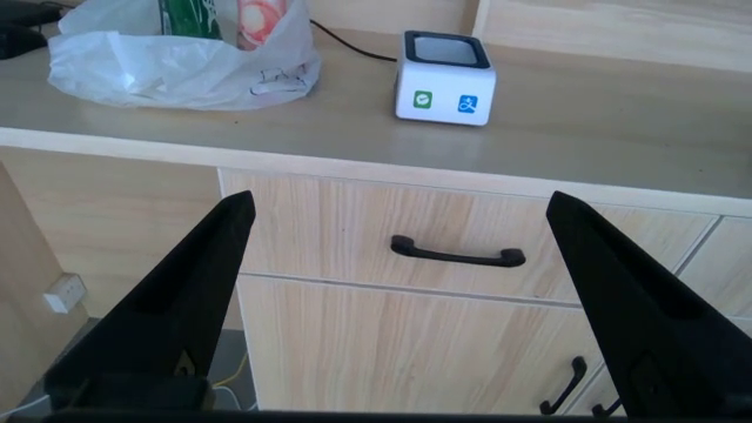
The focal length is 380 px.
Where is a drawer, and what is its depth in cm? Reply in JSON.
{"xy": [330, 221], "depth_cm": 35.8}
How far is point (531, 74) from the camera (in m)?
0.57
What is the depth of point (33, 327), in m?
1.03
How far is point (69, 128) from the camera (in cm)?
31.4
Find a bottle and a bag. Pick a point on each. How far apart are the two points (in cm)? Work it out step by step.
Bottle: at (264, 19), depth ≈ 41.4 cm
Bag: at (123, 66), depth ≈ 28.2 cm
Offset in the image plane ≈ 12.4 cm
Depth offset = 41.4 - 28.2 = 13.2 cm
Total distance = sqrt(offset in the image plane^2 + depth offset^2) = sqrt(12.4^2 + 13.2^2) = 18.1 cm
